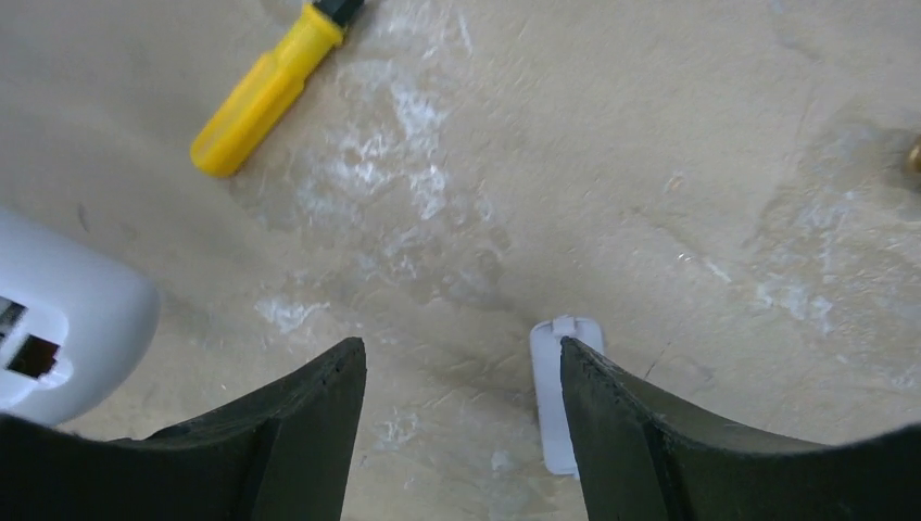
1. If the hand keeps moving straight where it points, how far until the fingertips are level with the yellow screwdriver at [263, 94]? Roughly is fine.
The yellow screwdriver at [263, 94] is 0.09 meters ahead.
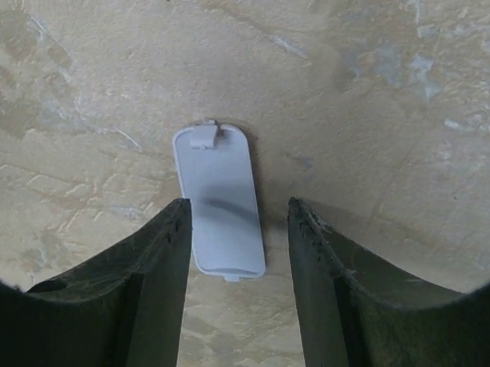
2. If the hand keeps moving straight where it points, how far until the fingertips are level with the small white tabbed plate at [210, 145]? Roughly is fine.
The small white tabbed plate at [210, 145] is 0.02 meters ahead.
